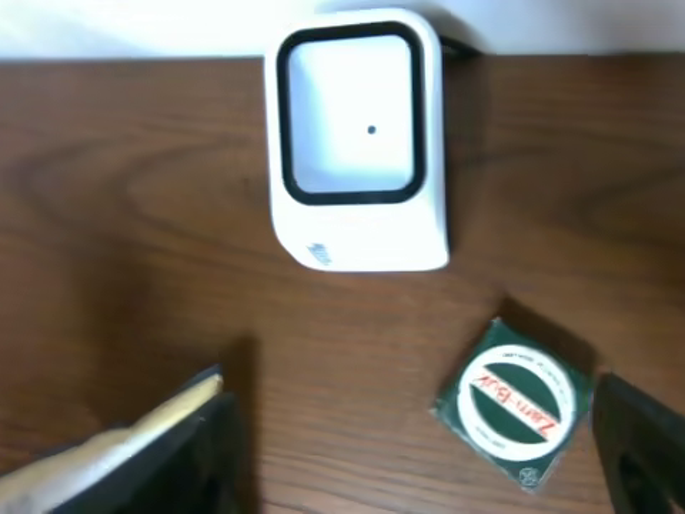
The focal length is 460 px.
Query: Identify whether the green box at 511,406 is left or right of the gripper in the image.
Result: Looks like right.
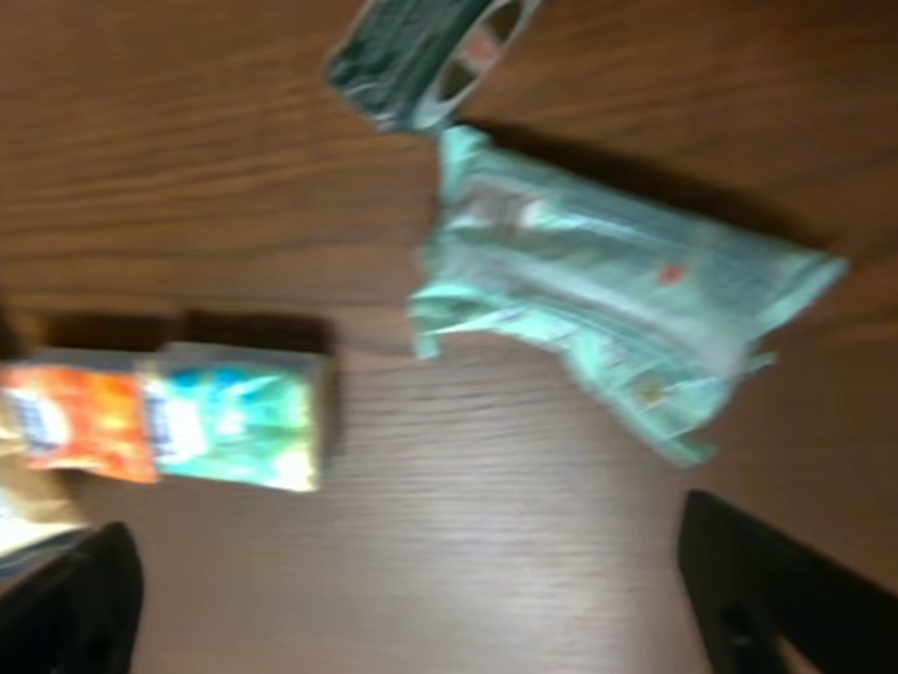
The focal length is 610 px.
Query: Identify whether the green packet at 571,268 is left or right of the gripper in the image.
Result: Looks like right.
